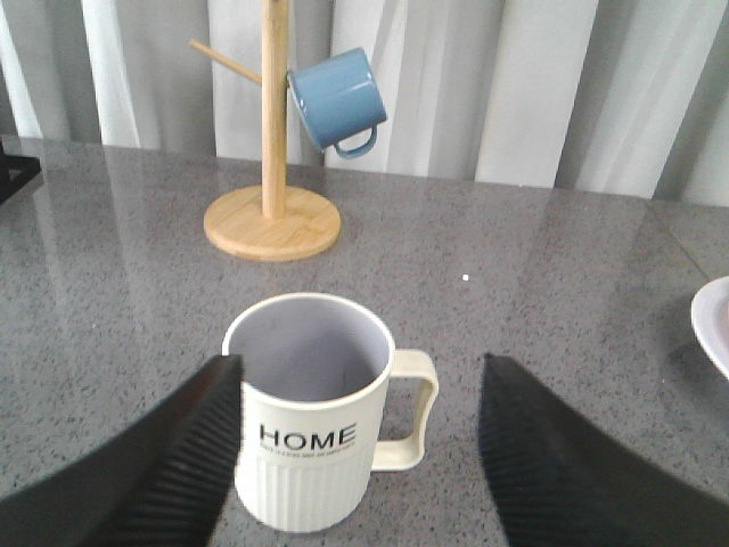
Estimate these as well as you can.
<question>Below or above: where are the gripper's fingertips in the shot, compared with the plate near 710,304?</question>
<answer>In the shot, the gripper's fingertips are below the plate near 710,304.</answer>
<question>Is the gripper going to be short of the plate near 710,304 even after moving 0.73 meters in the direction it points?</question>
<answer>no</answer>
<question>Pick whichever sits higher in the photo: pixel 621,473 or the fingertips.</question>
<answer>In the photo, the fingertips appear higher than pixel 621,473.</answer>
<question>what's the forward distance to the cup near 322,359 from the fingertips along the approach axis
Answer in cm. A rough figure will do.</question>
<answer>To be level with the cup near 322,359, the gripper must still advance 19 centimeters.</answer>
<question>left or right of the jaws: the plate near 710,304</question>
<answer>With the gripper as reference, the plate near 710,304 sits to the right.</answer>
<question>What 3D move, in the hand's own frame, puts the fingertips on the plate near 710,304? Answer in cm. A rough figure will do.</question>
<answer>The fingertips will meet the plate near 710,304 after a gripper-frame move of 27 centimeters to the right, 11 centimeters down and 29 centimeters forward.</answer>
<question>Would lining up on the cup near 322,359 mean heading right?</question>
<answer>no</answer>
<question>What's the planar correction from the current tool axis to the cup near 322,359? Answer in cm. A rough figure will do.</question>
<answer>In the tool frame, pointing the fingers straight at the cup near 322,359 calls for a shift of 2 centimeters to the left and 10 centimeters down.</answer>
